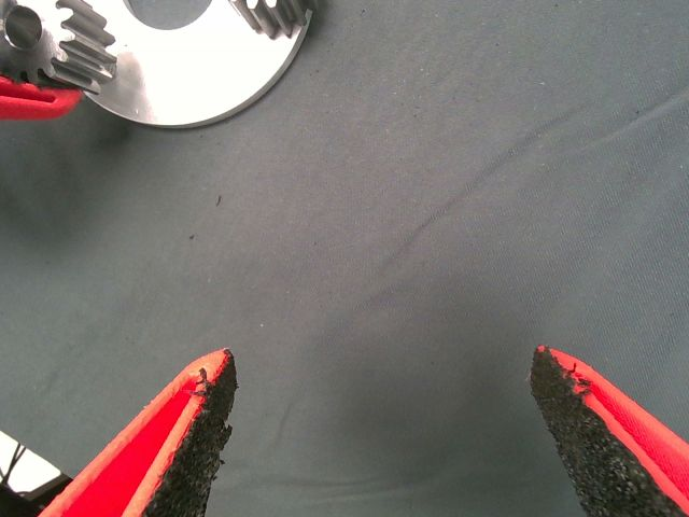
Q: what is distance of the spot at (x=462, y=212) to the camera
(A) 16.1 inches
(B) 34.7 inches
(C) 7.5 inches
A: (C) 7.5 inches
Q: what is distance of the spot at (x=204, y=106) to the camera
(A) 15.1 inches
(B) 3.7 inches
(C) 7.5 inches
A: (C) 7.5 inches
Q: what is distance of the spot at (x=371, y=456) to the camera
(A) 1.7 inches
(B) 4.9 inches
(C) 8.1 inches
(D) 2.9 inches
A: (C) 8.1 inches
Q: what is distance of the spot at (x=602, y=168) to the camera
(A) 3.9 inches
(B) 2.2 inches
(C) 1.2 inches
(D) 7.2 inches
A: (D) 7.2 inches
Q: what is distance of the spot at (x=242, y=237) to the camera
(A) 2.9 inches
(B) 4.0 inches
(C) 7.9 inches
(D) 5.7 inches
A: (C) 7.9 inches
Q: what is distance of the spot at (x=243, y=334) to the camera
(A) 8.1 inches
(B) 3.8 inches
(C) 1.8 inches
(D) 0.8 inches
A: (A) 8.1 inches
